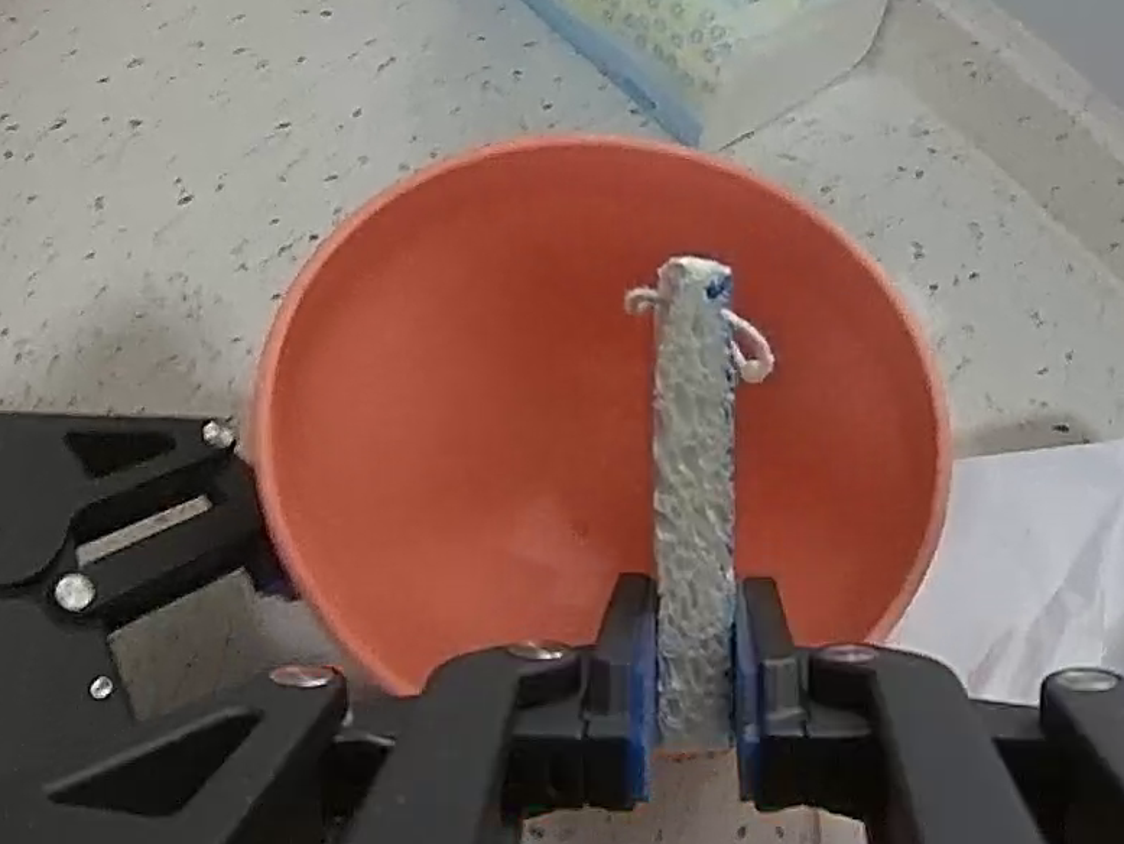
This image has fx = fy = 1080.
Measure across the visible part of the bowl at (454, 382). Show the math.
Real size ≈ 13.8 cm
Edge pixels: (251, 441), (930, 362)
Apparent size = √((930 - 251)² + (441 - 362)²) = 684 px
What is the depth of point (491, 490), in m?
0.256
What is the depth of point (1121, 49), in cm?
32.5
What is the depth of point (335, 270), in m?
0.214
